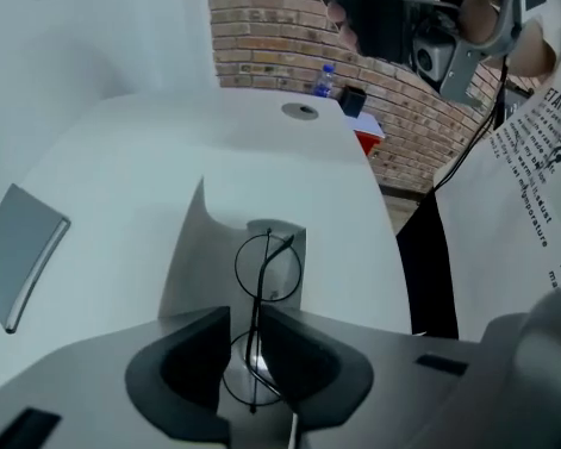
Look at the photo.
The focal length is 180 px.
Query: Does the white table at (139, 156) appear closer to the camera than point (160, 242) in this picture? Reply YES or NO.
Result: NO
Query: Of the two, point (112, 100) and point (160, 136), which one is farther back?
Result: Point (112, 100)
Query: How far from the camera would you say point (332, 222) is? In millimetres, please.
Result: 191 mm
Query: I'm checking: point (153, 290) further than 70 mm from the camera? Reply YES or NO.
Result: YES
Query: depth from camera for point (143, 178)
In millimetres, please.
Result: 178 mm
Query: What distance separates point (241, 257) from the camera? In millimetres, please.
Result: 160 mm
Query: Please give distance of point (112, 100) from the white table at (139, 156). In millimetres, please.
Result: 330 mm
